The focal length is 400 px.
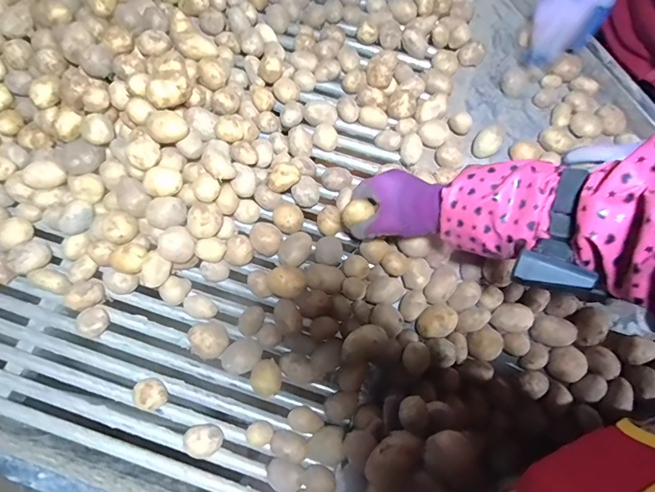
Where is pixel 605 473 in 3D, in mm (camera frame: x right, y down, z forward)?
(230, 187, 331)

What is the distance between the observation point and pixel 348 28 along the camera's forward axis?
2.446ft

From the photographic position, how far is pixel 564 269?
38.4cm

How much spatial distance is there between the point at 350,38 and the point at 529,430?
69.9 cm

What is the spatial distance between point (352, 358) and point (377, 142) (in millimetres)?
340

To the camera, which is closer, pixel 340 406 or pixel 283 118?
pixel 340 406

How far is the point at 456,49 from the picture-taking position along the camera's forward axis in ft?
2.365

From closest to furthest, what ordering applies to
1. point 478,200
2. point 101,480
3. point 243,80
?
point 478,200
point 101,480
point 243,80

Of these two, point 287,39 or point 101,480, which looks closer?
point 101,480

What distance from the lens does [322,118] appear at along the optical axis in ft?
2.103

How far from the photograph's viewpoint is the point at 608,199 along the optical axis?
0.338 m

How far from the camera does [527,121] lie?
687 mm

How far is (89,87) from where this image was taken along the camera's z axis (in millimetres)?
576

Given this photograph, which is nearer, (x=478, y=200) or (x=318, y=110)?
(x=478, y=200)

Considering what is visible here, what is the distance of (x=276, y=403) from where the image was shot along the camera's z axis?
55.2 cm

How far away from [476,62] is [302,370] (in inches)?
23.55

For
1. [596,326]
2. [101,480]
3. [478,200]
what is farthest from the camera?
[596,326]

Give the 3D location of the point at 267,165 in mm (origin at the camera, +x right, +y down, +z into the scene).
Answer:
(-92, -124, 619)

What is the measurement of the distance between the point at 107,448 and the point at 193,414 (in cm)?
11.7

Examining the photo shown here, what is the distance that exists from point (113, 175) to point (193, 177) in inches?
5.22

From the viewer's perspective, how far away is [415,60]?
72.5 centimetres

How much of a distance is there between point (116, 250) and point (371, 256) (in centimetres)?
35.9

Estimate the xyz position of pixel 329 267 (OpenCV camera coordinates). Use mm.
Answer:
(3, 31, 572)
